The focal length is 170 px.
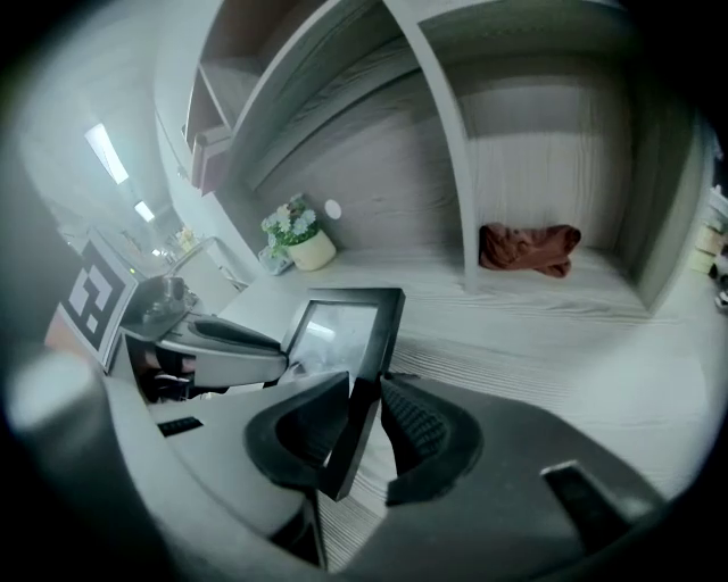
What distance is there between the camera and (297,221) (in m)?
0.35

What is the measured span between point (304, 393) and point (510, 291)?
0.23m

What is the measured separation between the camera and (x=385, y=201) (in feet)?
1.03

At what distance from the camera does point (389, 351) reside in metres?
0.12

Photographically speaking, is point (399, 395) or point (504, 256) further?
point (504, 256)

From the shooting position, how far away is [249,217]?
19.86 inches

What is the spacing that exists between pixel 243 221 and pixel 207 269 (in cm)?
108.4

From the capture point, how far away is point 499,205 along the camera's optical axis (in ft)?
0.67

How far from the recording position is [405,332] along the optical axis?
19.6 cm

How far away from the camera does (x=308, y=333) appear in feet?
0.49

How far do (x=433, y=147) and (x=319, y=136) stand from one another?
226 mm

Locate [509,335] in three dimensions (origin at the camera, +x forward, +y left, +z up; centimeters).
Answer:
(13.7, -14.6, -4.9)

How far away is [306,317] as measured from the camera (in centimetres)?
15.8

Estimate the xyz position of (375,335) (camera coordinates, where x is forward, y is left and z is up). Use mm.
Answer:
(123, -9, -36)

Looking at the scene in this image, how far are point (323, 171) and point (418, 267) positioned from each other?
292 mm

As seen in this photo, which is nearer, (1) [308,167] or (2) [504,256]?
(2) [504,256]

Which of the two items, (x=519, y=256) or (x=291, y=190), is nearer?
(x=519, y=256)

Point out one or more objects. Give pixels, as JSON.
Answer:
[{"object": "crumpled red cloth", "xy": [528, 249]}]
